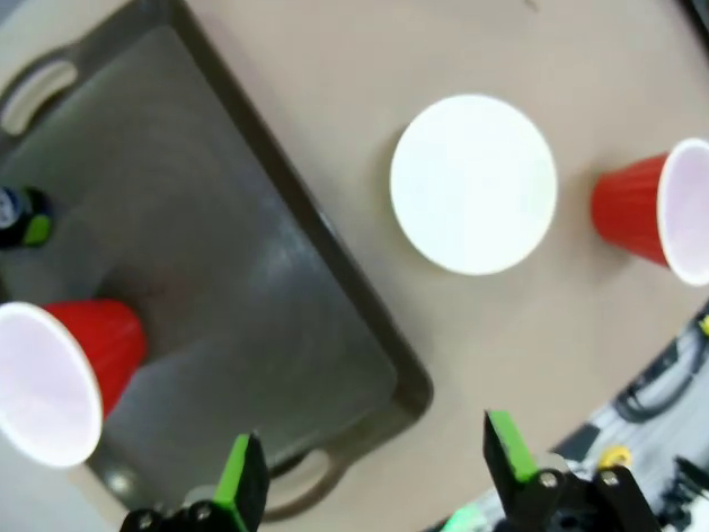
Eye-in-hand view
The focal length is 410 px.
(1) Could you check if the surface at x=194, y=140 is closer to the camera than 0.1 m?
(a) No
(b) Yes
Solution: (a) No
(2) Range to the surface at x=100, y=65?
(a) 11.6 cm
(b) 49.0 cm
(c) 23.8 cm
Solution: (c) 23.8 cm
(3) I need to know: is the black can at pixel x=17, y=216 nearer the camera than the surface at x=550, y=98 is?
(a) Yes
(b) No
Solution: (a) Yes
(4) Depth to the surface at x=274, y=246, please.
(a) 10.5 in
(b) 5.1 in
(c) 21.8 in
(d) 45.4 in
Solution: (a) 10.5 in
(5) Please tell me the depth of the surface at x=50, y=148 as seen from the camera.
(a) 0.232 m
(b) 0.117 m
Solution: (a) 0.232 m
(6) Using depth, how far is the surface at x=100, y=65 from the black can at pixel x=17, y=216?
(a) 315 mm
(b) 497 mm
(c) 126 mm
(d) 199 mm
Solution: (c) 126 mm
